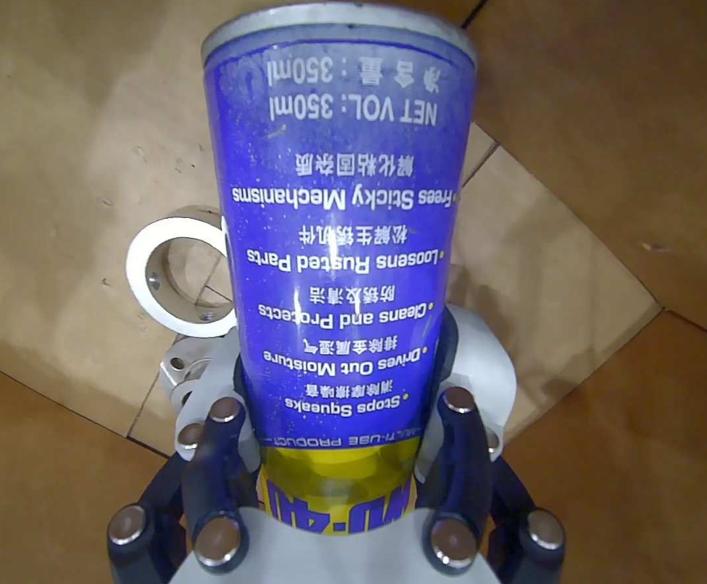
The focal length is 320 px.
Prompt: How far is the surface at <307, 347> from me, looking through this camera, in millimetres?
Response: 85 millimetres

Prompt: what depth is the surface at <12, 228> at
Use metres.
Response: 0.137 metres

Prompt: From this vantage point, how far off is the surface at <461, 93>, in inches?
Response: 2.7 inches

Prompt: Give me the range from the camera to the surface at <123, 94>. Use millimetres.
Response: 123 millimetres

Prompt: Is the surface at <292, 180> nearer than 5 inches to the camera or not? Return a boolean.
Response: true

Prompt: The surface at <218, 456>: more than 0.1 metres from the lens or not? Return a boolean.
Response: false

